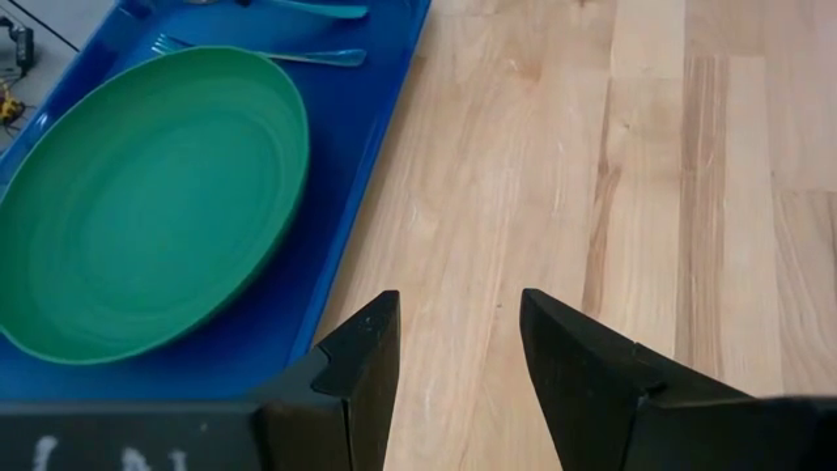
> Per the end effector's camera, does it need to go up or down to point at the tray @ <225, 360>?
down
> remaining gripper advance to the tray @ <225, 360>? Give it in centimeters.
13.1
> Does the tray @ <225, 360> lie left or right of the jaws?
left
